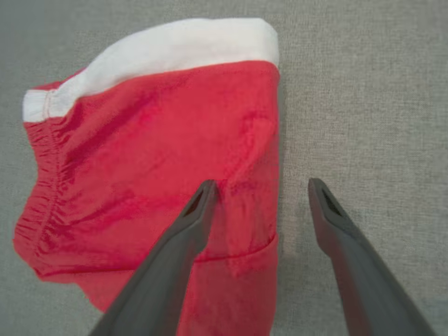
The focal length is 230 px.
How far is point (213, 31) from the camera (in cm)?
11.5
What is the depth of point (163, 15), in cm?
19.9
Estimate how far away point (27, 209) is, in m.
0.13
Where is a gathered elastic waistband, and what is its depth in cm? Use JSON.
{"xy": [41, 186], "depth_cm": 13.3}
